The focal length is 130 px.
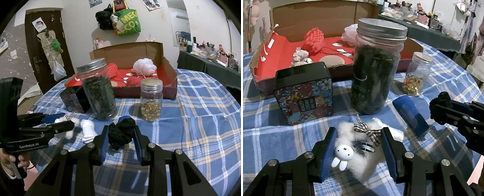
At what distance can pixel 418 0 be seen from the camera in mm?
1252

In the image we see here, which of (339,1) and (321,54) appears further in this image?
(339,1)

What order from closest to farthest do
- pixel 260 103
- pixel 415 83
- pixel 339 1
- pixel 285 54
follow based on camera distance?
1. pixel 260 103
2. pixel 415 83
3. pixel 285 54
4. pixel 339 1

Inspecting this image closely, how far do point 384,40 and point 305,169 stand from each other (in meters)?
0.123

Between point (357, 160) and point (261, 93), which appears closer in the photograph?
point (357, 160)

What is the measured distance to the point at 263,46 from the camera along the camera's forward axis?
7.43 inches

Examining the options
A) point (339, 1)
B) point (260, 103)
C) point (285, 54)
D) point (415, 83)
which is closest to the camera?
point (260, 103)

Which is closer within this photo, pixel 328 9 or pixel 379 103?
pixel 379 103

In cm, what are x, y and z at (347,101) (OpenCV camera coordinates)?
(-2.6, 0.5, 19.8)

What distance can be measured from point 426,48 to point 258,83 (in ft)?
1.956

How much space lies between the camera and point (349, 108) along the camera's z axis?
0.620 feet

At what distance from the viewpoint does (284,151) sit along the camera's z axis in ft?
0.397

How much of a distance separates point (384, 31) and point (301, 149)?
0.516 feet

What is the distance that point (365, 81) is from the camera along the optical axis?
0.490ft

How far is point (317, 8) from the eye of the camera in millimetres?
302

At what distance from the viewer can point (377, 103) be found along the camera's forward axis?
0.175m

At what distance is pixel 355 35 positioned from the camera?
0.325 m

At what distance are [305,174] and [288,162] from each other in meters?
0.021

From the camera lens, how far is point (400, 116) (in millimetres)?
192

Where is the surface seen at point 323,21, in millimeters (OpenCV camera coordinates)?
(-127, -250, 343)

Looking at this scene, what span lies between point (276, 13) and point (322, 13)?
0.486 ft

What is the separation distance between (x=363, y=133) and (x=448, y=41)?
154.1 cm

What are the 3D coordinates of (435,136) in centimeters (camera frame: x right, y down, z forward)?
(11.5, 6.0, 17.1)
